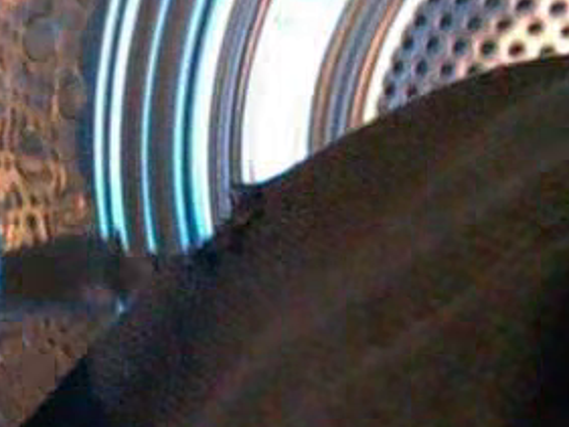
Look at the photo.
Q1. From this vantage point, how far off is pixel (x=183, y=108)?
A. 0.459 meters B. 0.232 meters C. 0.117 meters D. 0.909 meters
A1. A

Q2. From this vantage point, how far off is pixel (x=209, y=393)?
A. 0.078 meters B. 0.161 meters
A2. A

Q3. From this vantage point, how far off is pixel (x=260, y=166)?
A. 0.877 meters B. 0.271 meters C. 1.579 meters D. 0.488 meters
A3. D

Q4. From this vantage point, how far off is pixel (x=563, y=15)?
A. 0.991 meters B. 0.463 meters
A4. B

Q5. From this vantage point, how far off is pixel (x=156, y=233)?
A. 1.780 meters B. 0.479 meters C. 0.924 meters D. 3.428 meters
A5. B

Q6. From this vantage point, how far off is pixel (x=503, y=334)?
A. 0.032 meters B. 0.015 meters C. 0.068 meters
A6. C

